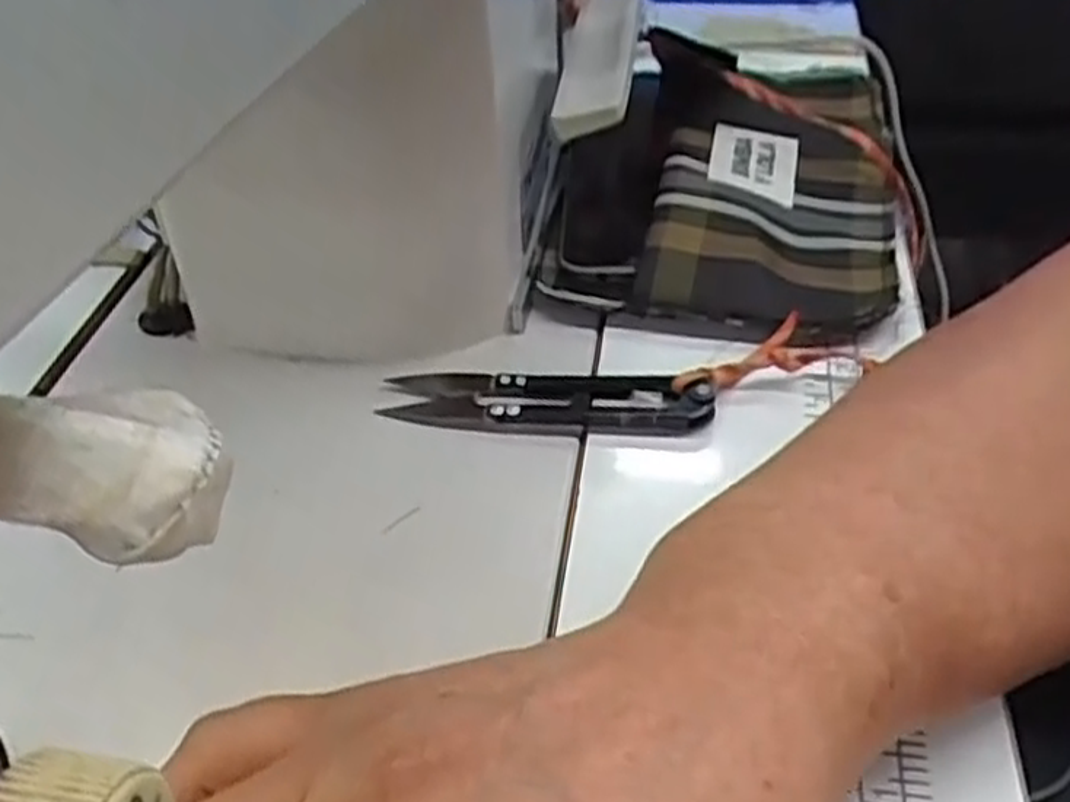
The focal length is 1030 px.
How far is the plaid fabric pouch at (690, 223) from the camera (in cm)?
39.8
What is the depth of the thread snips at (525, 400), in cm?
32.2
